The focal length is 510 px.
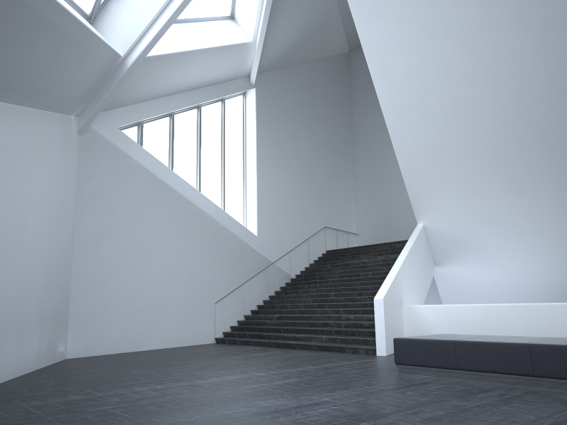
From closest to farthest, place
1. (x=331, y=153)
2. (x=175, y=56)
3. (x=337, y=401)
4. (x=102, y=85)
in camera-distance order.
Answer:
(x=337, y=401), (x=102, y=85), (x=175, y=56), (x=331, y=153)

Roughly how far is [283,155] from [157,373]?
13.3 m

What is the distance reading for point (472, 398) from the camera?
6.17 metres

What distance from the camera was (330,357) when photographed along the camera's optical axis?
37.1 ft

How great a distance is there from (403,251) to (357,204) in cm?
1189

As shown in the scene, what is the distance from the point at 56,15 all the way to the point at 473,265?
1424 centimetres

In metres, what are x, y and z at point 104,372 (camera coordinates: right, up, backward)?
(-3.31, -2.95, -9.47)

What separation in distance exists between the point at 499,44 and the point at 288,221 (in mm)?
11943

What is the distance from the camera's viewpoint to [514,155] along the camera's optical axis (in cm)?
1239

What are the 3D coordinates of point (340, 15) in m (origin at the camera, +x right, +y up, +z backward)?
(2.36, 8.20, -21.29)

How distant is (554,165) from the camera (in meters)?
11.9

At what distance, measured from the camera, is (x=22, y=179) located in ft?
30.2

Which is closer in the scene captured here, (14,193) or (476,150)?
(14,193)

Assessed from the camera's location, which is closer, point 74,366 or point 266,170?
point 74,366

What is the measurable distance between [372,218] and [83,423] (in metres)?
21.4

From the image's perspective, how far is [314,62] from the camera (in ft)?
80.3

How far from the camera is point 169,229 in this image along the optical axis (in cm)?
1541

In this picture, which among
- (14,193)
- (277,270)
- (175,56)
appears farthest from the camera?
(277,270)

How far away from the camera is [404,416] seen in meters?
5.24

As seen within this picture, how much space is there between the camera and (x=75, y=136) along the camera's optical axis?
1289cm

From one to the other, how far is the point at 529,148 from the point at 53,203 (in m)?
10.8

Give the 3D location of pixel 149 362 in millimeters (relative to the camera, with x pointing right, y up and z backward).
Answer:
(-2875, -3223, -11020)
